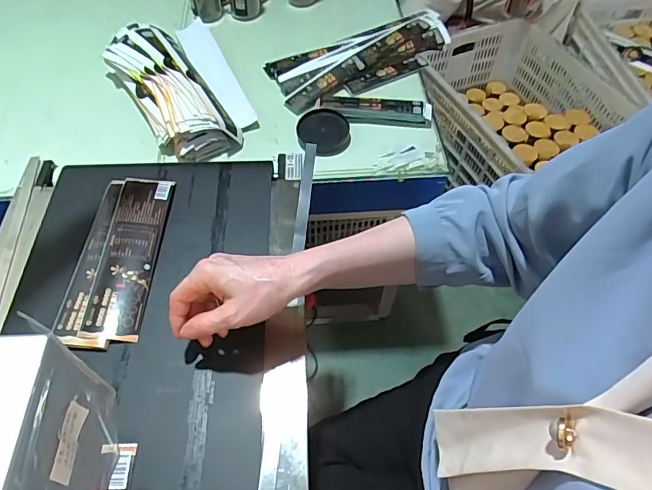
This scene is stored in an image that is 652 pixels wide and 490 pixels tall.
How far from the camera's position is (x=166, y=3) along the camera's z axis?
3.865 ft

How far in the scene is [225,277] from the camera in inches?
16.79

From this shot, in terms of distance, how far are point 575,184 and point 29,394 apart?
386mm

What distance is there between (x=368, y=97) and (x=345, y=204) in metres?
0.206

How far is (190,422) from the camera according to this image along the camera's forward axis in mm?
449

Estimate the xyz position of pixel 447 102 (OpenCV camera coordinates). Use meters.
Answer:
(0.336, -0.392, 1.309)

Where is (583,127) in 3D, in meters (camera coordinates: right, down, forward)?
(0.706, -0.321, 1.314)

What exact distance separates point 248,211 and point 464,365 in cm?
33.1

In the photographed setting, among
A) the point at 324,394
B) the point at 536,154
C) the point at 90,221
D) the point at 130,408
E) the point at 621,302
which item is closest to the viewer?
the point at 621,302

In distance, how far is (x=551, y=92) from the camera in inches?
56.98

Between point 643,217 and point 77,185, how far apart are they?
635mm

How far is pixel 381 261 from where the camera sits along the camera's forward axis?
461 millimetres

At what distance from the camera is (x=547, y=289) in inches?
12.24

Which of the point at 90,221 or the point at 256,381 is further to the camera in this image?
the point at 90,221

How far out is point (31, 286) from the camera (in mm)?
526

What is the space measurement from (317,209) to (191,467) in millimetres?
497

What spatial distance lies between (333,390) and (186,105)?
0.749 metres

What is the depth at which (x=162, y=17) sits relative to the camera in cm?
119.4

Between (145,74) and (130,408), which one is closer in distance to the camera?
(130,408)

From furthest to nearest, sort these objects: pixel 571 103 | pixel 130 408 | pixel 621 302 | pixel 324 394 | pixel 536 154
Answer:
pixel 571 103
pixel 536 154
pixel 324 394
pixel 130 408
pixel 621 302

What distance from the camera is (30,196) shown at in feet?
2.007

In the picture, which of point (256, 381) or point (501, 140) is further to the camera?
point (501, 140)

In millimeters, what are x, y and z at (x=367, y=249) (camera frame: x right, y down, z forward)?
(40, 5, 454)
